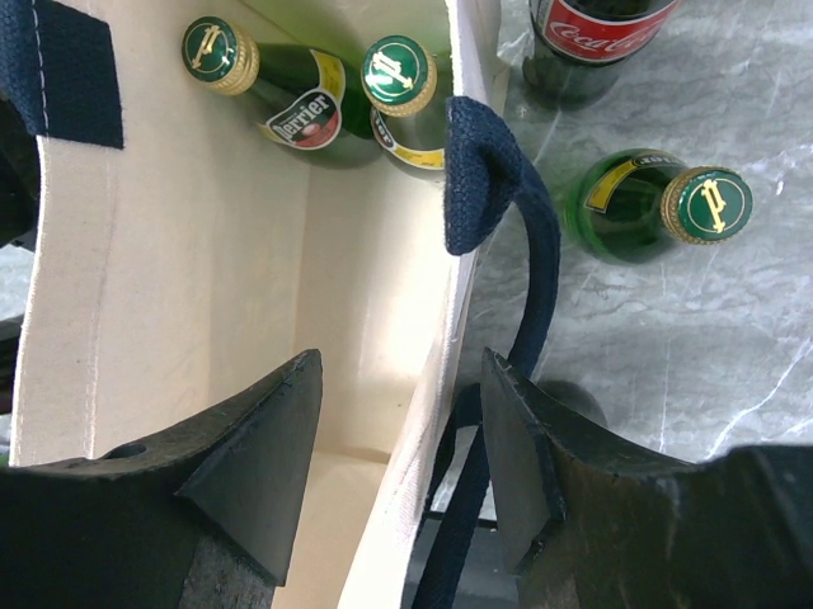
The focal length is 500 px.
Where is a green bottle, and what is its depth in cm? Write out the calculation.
Location: (302, 95)
Edges: (260, 129), (308, 47)
Apparent span = sqrt((308 - 260)^2 + (129 - 47)^2) = 95 px
True span: about 4.8 cm
Distance = focal length * true span / apparent span = 500 * 4.8 / 95 = 25.3 cm
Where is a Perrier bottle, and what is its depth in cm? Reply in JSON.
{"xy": [408, 81], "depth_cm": 18.8}
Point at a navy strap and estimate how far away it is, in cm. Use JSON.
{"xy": [57, 62], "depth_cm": 16.2}
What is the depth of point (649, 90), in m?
0.34
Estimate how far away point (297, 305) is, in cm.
40.7
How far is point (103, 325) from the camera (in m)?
0.20
